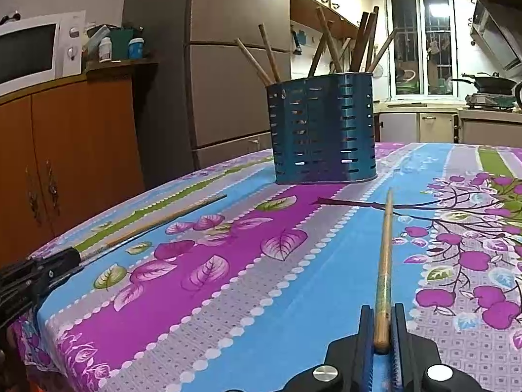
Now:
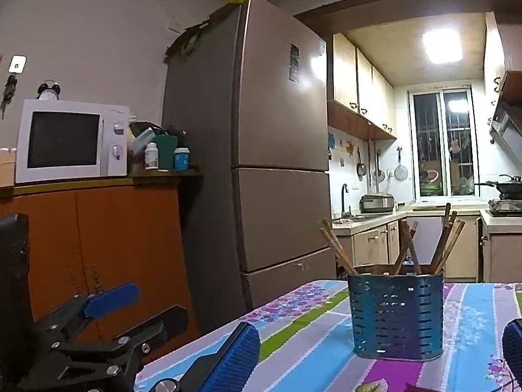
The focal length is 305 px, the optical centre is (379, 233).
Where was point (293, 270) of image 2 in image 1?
[247, 145]
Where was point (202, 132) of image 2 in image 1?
[158, 24]
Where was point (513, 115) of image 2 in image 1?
[493, 12]
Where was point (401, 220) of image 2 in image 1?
[375, 115]
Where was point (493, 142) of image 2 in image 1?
[474, 44]
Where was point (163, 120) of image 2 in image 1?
[122, 25]
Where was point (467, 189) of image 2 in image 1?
[445, 89]
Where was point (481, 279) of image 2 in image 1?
hidden
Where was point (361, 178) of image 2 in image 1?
hidden
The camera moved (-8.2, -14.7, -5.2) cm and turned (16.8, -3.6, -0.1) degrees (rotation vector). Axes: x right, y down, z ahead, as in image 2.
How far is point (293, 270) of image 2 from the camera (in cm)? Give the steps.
In image 1: (247, 145)
Lens distortion: too large to triangulate
Depth ~ 113.5 cm
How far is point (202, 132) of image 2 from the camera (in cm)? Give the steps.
In image 1: (158, 24)
Lens distortion: too large to triangulate
Depth ~ 95.8 cm
